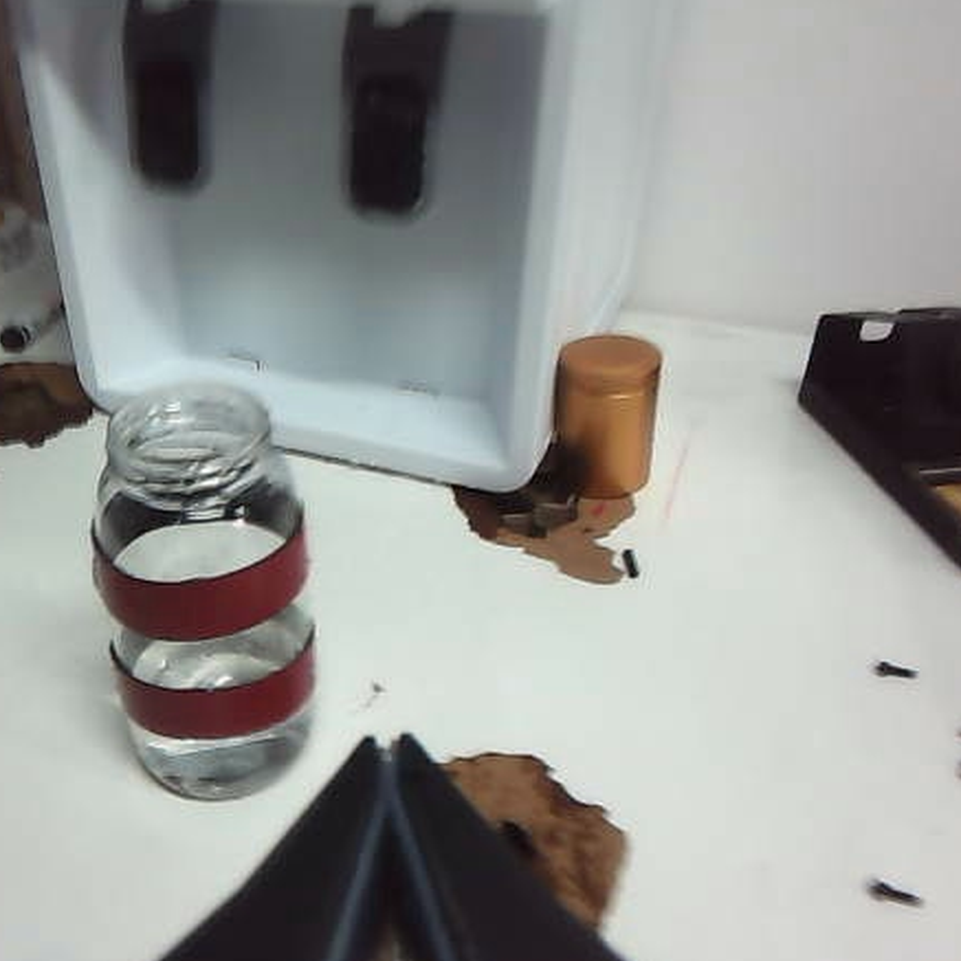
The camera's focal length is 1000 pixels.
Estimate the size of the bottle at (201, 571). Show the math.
Actual span: about 13.5 cm
Endpoints: (183, 385), (223, 797)
Span in the image = sqrt((223 - 183)^2 + (797 - 385)^2) = 414 px
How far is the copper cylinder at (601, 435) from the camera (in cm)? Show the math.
Actual span: about 7.6 cm
Endpoints: (595, 495), (612, 335)
Span in the image = sqrt((612 - 595)^2 + (495 - 335)^2) = 161 px
Depth = focal length * actual span / span in the image = 1000 * 7.6 / 161 = 47.2 cm
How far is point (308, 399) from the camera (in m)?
0.519
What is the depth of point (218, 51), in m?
0.443
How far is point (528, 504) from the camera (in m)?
0.473
